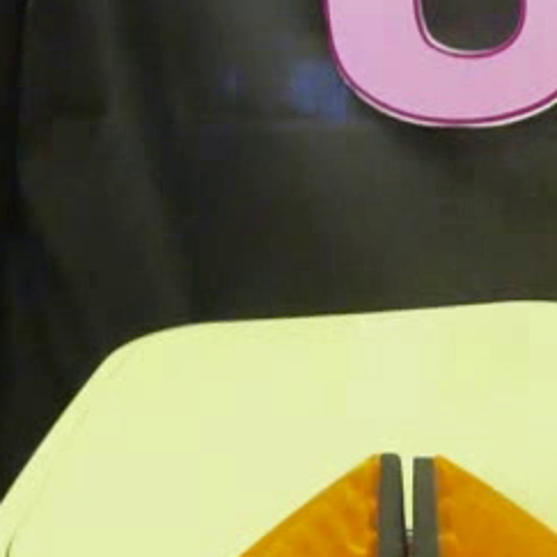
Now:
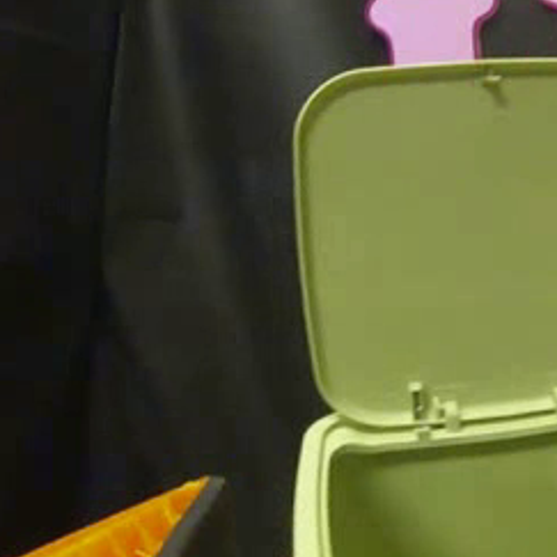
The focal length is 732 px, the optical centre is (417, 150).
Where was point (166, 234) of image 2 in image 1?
[83, 136]
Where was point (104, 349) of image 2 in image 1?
[18, 259]
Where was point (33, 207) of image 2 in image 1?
out of view
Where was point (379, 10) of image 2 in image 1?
out of view
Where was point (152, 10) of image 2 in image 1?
out of view
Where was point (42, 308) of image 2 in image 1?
out of view
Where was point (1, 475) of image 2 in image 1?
out of view
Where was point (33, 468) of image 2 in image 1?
out of view
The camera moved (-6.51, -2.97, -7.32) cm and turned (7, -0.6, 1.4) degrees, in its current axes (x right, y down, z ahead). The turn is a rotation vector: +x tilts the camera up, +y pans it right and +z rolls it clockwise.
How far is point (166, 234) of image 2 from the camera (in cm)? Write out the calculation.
Same point in image 1: (83, 136)
Lens distortion: too large to triangulate
Estimated depth ≈ 83.4 cm
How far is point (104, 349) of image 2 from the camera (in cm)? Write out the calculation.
Same point in image 1: (18, 259)
Lens distortion: too large to triangulate
Estimated depth ≈ 78.6 cm
